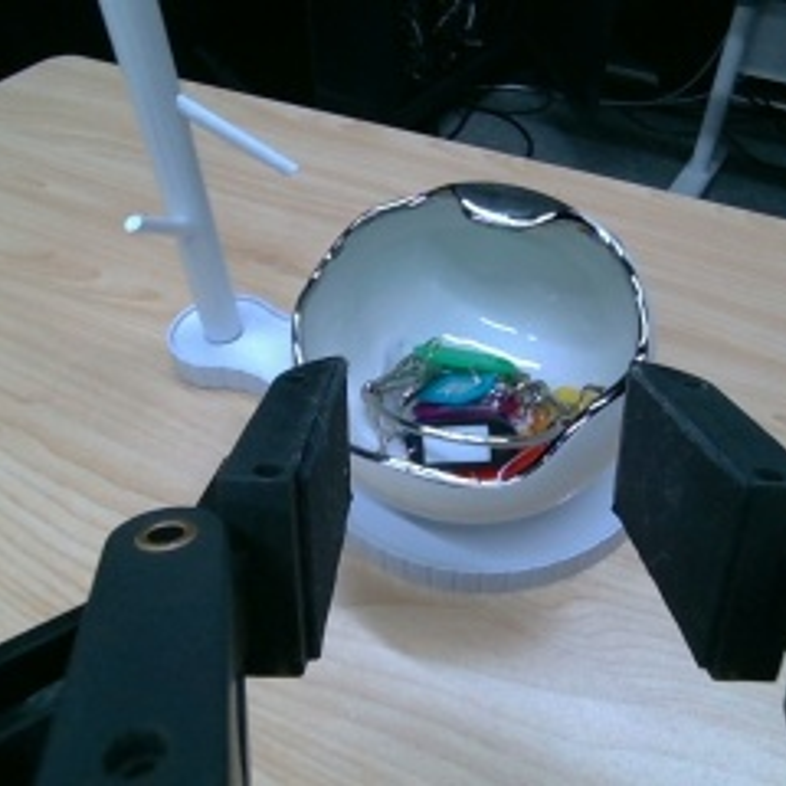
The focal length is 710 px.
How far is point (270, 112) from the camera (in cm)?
56.9
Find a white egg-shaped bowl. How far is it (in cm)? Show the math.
Location: (473, 263)
Edge pixels: (408, 199), (555, 502)
Size in the image = sqrt((555 - 408)^2 + (502 - 199)^2) = 337 px
Physical size ≈ 13.2 cm
Distance = focal length * physical size / size in the image = 710 * 13.2 / 337 = 27.8 cm
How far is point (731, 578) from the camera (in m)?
0.075
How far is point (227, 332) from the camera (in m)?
0.365
